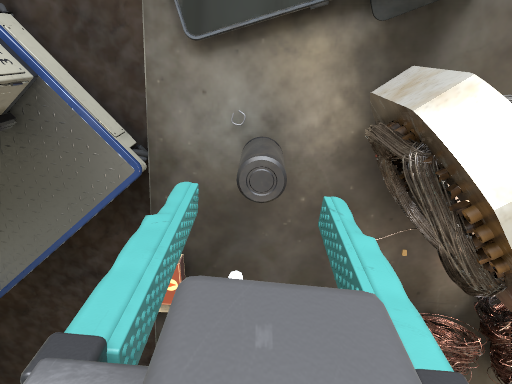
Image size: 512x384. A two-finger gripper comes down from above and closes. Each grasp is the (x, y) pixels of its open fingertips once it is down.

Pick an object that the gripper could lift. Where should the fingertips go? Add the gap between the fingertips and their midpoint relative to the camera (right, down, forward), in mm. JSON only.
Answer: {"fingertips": [[224, 165], [299, 166]], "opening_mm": 58, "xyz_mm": [4, -20, 253]}

